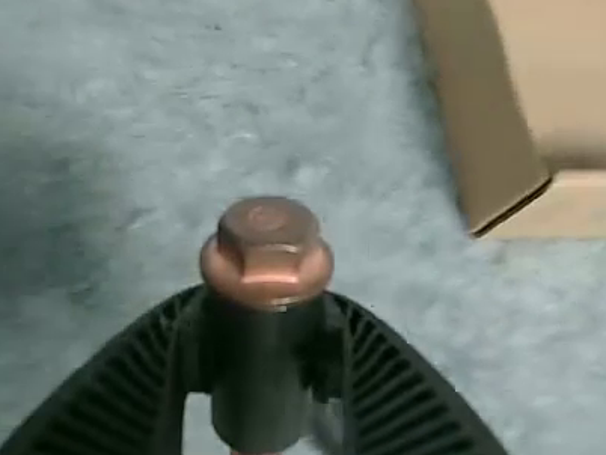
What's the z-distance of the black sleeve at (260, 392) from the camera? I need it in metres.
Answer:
It's roughly 0.114 metres from the lens.
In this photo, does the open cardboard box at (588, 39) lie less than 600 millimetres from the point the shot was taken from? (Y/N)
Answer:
Y
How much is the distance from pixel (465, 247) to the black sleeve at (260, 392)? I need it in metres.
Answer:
0.157 metres
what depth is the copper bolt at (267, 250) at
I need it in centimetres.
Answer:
Roughly 10.1 centimetres.
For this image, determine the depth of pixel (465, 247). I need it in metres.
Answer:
Somewhere near 0.255 metres.
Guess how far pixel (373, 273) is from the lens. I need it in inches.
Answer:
9.5 inches from the camera.
